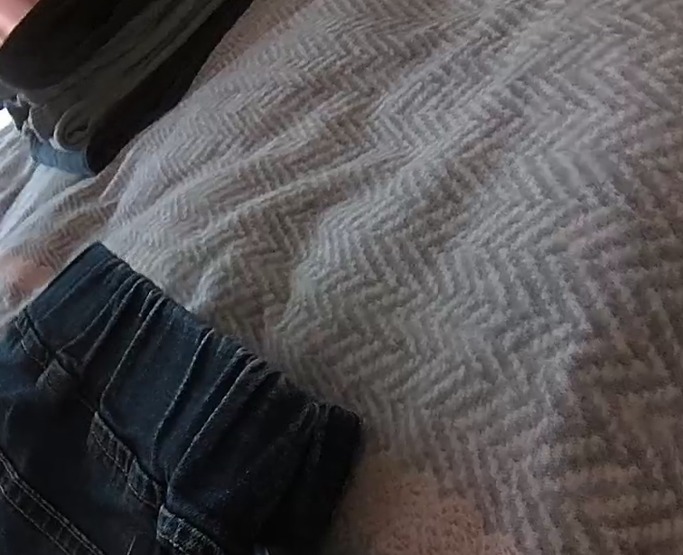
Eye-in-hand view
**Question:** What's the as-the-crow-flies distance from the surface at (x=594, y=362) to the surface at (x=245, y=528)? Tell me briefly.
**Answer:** Just about 0.088 m.

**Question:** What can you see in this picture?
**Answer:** A dark blue denim garment lies on a pale zigzag-patterned blanket, with some dark fabric in the upper left corner.

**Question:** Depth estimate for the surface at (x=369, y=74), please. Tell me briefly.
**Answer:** 0.287 m.

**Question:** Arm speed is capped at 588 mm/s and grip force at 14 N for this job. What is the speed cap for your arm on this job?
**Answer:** 588 mm/s

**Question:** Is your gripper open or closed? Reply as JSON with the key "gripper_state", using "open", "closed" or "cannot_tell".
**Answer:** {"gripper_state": "cannot_tell"}

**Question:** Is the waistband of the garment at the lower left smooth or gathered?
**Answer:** The waistband is gathered.

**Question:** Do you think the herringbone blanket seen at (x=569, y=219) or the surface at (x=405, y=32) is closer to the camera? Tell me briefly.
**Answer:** Looks like the herringbone blanket seen at (x=569, y=219).

